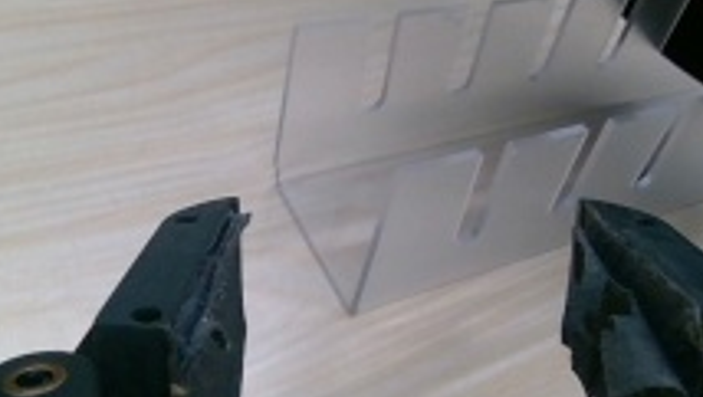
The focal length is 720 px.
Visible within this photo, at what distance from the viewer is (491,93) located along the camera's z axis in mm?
285

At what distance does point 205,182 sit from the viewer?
26.3 centimetres

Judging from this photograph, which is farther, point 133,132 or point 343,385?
point 133,132

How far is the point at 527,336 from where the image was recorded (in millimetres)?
242

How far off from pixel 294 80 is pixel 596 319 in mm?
156

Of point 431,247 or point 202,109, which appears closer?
point 431,247

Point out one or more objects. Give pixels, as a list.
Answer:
- rack [441, 155]

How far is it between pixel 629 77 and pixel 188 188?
20.2cm

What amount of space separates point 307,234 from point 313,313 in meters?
0.032

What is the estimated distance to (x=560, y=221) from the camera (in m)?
0.249

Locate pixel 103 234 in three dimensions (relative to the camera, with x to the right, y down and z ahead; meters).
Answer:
(-0.083, 0.012, 0.239)

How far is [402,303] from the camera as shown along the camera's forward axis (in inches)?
9.49

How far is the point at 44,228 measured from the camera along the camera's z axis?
0.236 meters

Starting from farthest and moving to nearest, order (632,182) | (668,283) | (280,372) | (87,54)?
(87,54) → (632,182) → (280,372) → (668,283)

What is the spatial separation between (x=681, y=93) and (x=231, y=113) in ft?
0.726

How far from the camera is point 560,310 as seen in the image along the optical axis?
0.253 m

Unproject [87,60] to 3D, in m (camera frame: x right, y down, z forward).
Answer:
(-0.110, -0.057, 0.298)

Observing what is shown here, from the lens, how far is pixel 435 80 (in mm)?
263
